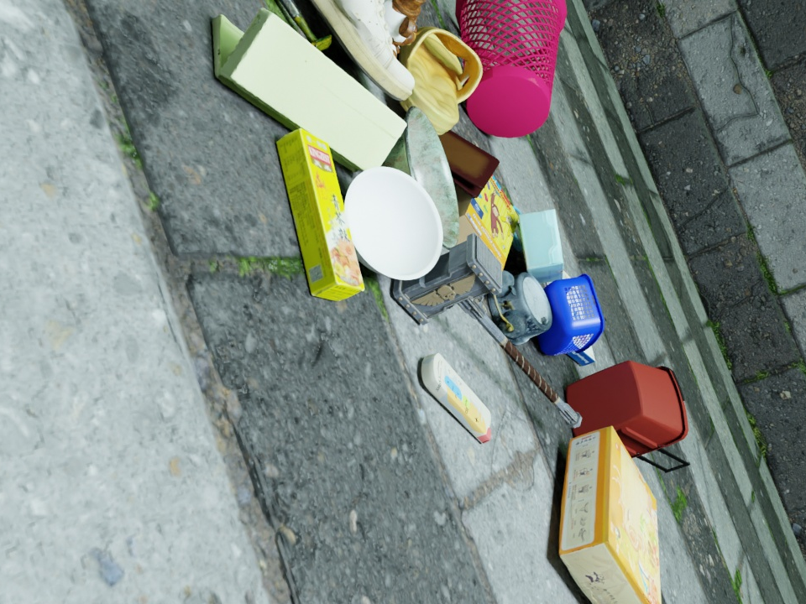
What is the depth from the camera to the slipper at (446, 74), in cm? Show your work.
Edge pixels: (459, 38), (404, 108)
True span across the line of sight ≈ 11.5 cm
Span in pixels = √((459 − 404)² + (108 − 38)²) = 89 px
Focal length ≈ 770 px
Depth = focal length × true span ÷ span in pixels = 770 × 11.5 ÷ 89 = 99.5 cm
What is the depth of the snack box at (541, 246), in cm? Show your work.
Edge pixels: (535, 212), (547, 284)
True span across the line of sight ≈ 10.2 cm
Span in pixels = √((547 − 535)² + (284 − 212)²) = 73 px
Depth = focal length × true span ÷ span in pixels = 770 × 10.2 ÷ 73 = 107.6 cm
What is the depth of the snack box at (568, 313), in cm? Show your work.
Edge pixels: (582, 274), (582, 365)
True span across the line of sight ≈ 14.5 cm
Span in pixels = 365 − 274 = 91 px
Depth = focal length × true span ÷ span in pixels = 770 × 14.5 ÷ 91 = 122.7 cm
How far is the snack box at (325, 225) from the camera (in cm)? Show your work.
Edge pixels: (299, 128), (341, 300)
True span across the line of sight ≈ 15.2 cm
Span in pixels = √((341 − 299)² + (300 − 128)²) = 177 px
Depth = focal length × true span ÷ span in pixels = 770 × 15.2 ÷ 177 = 66.1 cm
